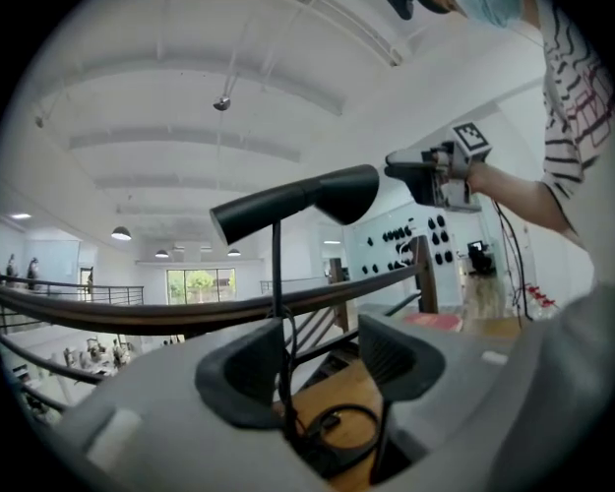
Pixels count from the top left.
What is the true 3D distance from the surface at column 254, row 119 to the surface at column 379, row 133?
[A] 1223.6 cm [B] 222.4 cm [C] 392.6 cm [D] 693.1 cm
B
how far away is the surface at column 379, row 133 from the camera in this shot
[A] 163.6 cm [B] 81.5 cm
A
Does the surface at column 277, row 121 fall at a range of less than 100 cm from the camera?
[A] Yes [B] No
B
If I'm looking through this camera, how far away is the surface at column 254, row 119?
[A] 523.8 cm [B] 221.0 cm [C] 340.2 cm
B
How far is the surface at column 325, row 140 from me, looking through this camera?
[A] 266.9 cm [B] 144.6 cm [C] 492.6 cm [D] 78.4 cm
A
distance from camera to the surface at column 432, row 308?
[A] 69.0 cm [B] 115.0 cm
B
